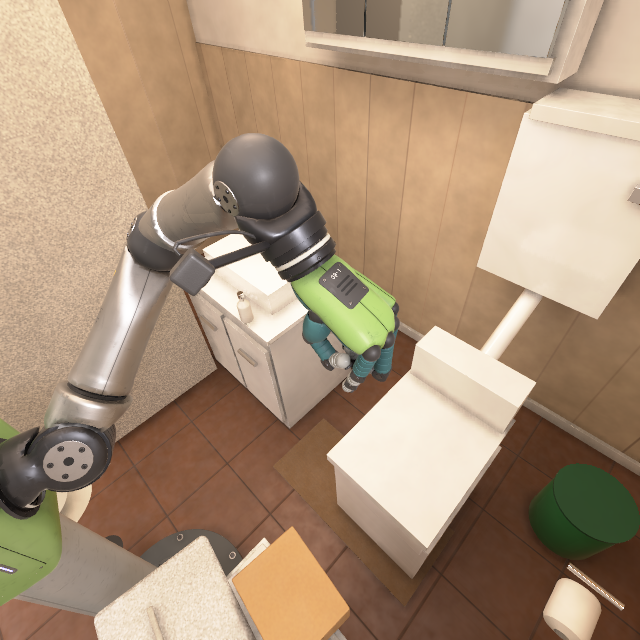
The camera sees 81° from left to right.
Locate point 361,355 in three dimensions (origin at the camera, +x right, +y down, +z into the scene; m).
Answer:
(0.037, 0.032, 0.335)

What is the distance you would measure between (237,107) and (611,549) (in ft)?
9.593

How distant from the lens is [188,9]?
2.159 m

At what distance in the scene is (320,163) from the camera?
2061 millimetres

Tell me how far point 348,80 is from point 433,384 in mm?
1359

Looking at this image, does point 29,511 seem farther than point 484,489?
No

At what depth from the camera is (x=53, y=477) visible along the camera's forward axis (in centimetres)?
53.0

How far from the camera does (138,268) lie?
1.848ft

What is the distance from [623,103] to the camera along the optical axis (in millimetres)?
996

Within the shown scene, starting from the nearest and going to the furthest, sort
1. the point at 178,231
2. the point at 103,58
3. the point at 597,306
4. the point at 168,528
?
1. the point at 178,231
2. the point at 597,306
3. the point at 168,528
4. the point at 103,58

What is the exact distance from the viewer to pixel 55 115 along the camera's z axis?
3.587 ft

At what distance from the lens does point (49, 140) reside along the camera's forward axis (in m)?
1.111

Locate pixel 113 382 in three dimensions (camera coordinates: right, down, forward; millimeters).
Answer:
(-311, 94, 559)

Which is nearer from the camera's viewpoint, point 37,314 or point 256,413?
point 37,314

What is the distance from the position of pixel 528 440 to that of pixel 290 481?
46.12 inches

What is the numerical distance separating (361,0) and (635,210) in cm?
107.5

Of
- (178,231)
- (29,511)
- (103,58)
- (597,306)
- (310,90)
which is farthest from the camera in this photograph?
(103,58)

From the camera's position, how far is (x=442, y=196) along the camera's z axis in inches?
64.09

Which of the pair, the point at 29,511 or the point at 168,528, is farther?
the point at 168,528

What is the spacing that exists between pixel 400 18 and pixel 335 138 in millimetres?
726

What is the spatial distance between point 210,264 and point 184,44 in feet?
8.666

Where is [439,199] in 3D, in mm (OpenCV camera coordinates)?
(530, -534, 1647)

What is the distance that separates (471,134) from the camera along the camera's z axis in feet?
4.578
